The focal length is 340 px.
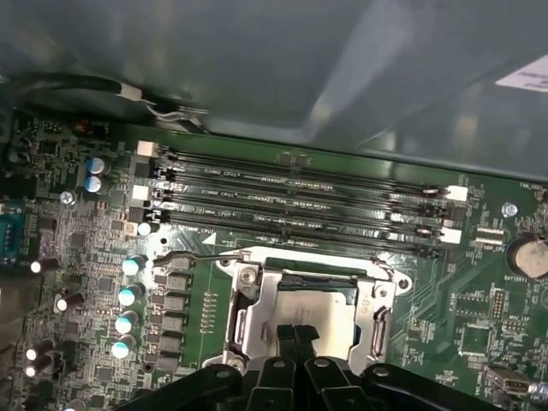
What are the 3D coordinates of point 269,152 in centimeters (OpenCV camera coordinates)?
(-0.1, -2.9, 17.3)

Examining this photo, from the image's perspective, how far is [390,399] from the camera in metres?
0.102

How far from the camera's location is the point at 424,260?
0.590 feet

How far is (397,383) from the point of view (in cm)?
10.1

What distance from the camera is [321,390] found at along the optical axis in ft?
0.312

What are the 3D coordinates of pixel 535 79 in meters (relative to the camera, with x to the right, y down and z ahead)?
(0.055, -0.027, 0.070)

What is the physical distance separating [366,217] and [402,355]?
0.078m

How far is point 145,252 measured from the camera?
6.77 inches

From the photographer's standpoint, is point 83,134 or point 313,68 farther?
point 83,134

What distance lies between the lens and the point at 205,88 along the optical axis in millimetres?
120

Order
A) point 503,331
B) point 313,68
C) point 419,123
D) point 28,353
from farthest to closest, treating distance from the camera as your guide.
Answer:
point 503,331 > point 28,353 > point 419,123 > point 313,68

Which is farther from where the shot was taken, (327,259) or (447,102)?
(327,259)

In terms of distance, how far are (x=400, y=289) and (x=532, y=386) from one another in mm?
81

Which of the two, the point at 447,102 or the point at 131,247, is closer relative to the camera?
the point at 447,102

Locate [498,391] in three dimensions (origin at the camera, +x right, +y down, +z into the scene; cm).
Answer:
(12.4, 9.9, 18.3)

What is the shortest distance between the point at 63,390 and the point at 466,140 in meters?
0.220

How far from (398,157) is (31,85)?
15.5cm

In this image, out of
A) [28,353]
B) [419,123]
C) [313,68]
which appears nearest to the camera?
[313,68]

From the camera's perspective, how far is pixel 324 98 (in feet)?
0.352

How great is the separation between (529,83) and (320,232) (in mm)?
114

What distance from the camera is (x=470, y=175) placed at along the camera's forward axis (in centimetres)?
18.0

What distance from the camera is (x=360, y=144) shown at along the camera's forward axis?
0.157m

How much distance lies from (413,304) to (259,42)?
0.155 m
